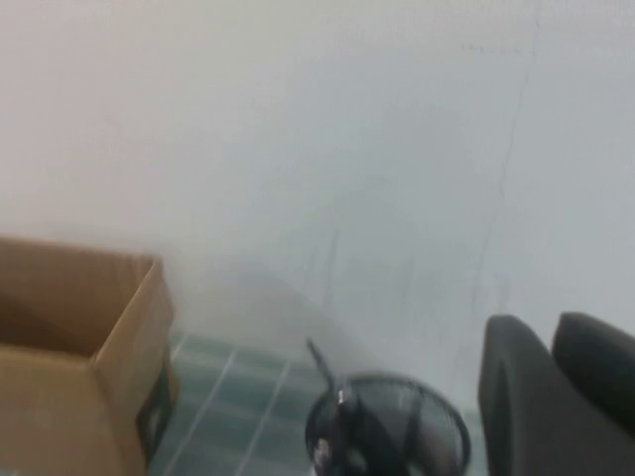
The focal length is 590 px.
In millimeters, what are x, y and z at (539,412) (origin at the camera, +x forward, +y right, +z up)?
(76, 29, -21)

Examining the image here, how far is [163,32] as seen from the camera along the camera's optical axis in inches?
16.82

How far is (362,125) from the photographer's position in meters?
0.413

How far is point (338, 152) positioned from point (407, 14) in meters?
0.103

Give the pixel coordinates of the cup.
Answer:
[388, 436]

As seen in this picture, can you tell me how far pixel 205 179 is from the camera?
0.480 m

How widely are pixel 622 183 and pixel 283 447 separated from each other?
0.302 meters

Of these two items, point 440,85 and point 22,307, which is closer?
point 440,85

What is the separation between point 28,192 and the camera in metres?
0.558

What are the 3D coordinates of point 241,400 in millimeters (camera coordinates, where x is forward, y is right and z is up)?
(493, -56, -128)

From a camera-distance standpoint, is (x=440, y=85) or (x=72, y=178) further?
(x=72, y=178)

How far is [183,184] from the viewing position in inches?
19.32

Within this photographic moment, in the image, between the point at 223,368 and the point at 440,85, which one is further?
the point at 223,368

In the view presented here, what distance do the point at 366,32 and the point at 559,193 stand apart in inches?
6.46

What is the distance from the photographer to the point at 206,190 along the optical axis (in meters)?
0.486

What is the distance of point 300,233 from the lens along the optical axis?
1.562ft

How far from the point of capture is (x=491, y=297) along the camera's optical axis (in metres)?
0.450

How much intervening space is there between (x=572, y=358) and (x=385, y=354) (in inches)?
16.68
